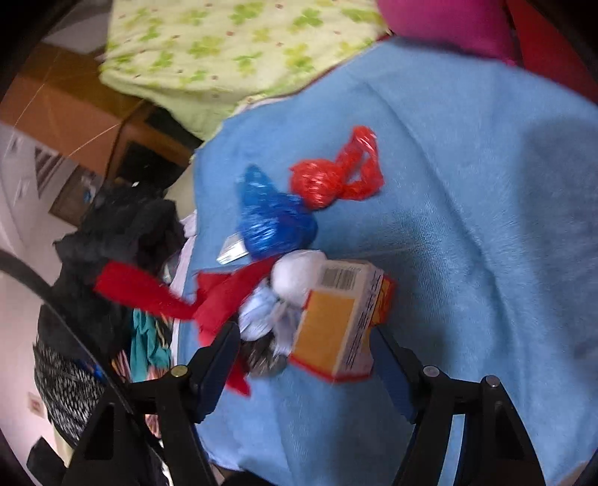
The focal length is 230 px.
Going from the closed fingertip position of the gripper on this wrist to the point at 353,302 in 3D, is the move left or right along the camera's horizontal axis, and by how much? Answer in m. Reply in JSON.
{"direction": "right", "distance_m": 0.031}

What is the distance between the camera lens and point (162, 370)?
38.6 centimetres

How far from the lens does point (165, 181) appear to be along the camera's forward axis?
2.856 feet

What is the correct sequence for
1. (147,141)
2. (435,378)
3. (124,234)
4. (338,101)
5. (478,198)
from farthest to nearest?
(147,141)
(124,234)
(338,101)
(478,198)
(435,378)

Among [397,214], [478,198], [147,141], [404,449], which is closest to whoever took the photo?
[404,449]

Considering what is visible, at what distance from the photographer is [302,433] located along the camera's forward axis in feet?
0.559

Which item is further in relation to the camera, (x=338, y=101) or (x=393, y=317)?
(x=338, y=101)

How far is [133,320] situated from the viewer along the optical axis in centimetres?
49.7

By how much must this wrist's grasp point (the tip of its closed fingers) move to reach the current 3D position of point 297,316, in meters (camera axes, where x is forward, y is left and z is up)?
(0.063, 0.005, -0.008)

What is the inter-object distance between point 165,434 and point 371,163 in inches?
7.82

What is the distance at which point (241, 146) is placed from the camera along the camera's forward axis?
49.2 cm

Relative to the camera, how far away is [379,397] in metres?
0.143

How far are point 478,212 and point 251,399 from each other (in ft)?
0.951

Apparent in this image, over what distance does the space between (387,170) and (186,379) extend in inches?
8.98

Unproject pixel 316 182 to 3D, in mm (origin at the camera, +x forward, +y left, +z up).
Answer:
(219, -14, 81)

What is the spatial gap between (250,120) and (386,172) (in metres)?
0.443

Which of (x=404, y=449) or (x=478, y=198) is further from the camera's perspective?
(x=478, y=198)

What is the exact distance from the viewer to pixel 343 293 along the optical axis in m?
0.147

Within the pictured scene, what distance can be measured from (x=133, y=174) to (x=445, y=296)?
3.920 ft

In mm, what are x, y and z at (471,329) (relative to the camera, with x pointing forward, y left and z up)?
(114, -108, -42)

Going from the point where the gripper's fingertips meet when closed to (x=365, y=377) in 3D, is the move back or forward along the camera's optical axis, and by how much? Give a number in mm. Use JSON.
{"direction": "forward", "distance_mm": 26}

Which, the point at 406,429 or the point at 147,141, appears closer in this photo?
the point at 406,429

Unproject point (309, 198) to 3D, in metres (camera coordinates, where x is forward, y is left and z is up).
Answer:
(0.230, -0.007, 0.067)

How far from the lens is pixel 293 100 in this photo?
47.3 centimetres

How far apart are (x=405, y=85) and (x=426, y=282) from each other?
0.277m

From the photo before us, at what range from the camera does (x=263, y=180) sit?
0.655 ft

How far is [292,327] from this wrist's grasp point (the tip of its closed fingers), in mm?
64
